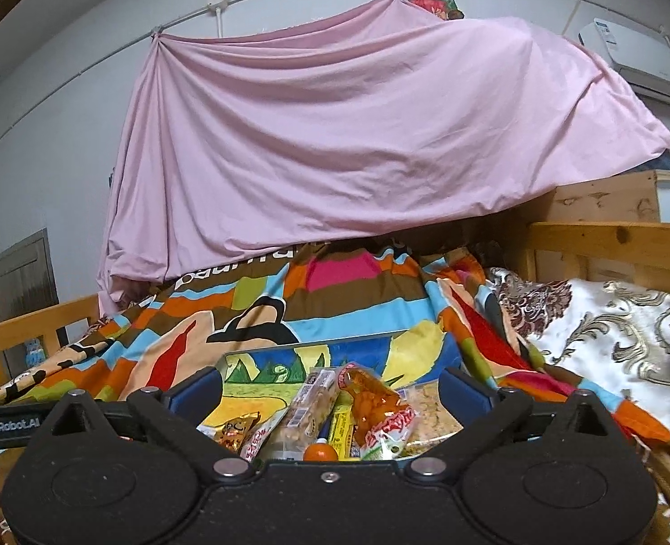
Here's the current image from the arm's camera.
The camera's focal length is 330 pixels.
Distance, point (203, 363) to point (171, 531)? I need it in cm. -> Approx. 52.8 centimeters
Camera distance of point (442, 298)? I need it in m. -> Approx. 0.522 meters
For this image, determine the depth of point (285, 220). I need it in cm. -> Approx. 76.0 centimeters
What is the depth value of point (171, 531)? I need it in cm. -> Approx. 3.5 centimeters
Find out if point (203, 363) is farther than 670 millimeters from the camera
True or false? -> False
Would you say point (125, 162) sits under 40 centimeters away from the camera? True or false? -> False
